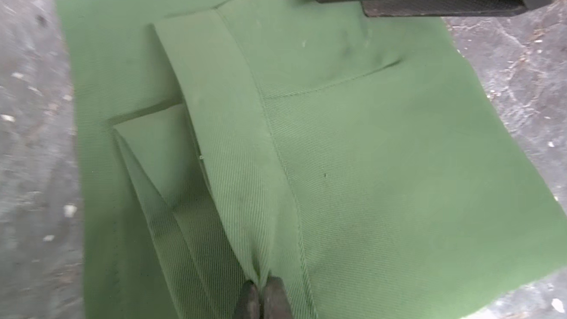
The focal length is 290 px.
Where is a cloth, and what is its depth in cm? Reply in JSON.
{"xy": [296, 144], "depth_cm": 14.7}
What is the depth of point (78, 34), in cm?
18.9
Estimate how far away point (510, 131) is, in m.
0.174
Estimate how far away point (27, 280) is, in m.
0.154
